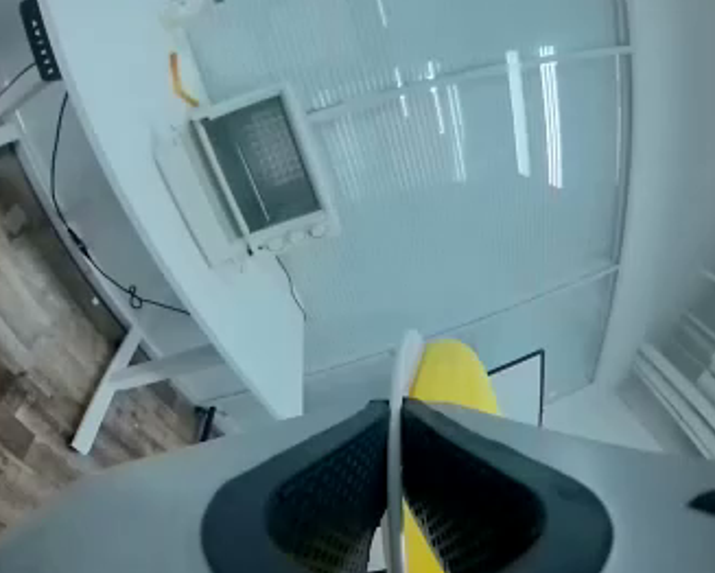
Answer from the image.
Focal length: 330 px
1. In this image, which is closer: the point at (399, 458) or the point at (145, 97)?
point at (399, 458)
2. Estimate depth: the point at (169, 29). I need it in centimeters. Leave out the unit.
62.5
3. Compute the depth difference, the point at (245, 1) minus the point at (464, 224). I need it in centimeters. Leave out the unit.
-38.9
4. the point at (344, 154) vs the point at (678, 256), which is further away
point at (678, 256)
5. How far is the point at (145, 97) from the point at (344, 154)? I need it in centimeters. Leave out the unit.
50.8
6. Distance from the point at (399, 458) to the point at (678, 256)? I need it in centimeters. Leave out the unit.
185.7
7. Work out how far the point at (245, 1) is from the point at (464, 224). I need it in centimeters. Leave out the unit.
88.8
